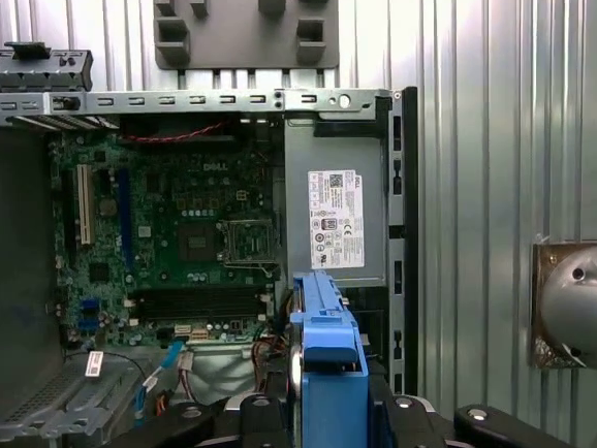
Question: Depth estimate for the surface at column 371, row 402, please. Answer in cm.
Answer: I'd say 12.5 cm.

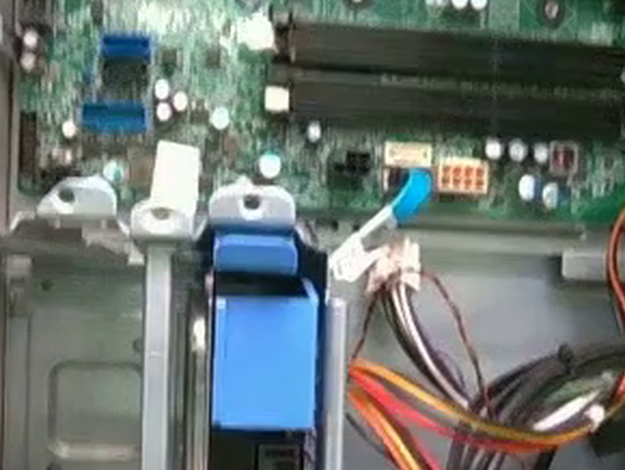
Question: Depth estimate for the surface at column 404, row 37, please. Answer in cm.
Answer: I'd say 32.1 cm.

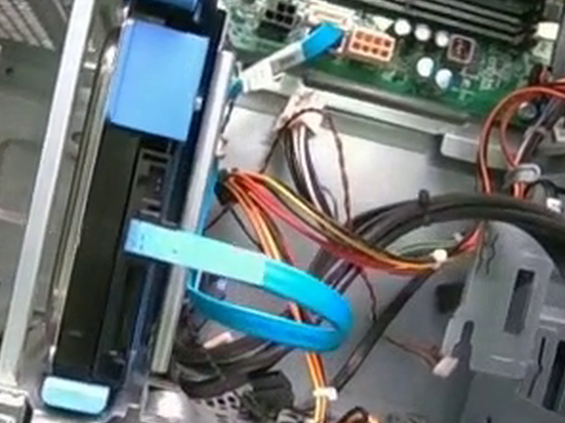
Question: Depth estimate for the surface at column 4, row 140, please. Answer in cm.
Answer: I'd say 33.7 cm.

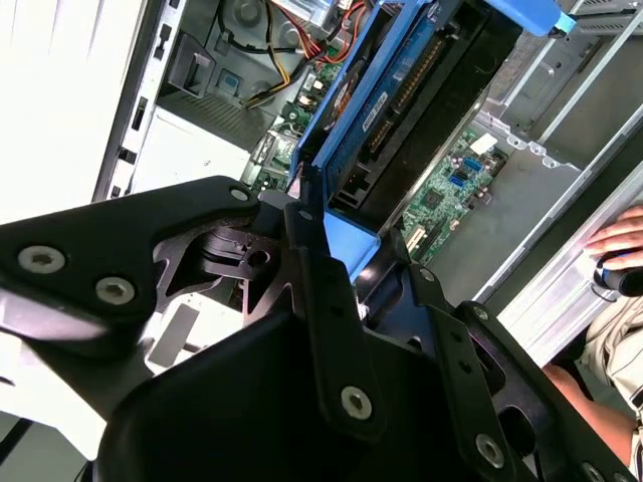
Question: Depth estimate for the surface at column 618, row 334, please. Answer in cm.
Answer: I'd say 70.6 cm.

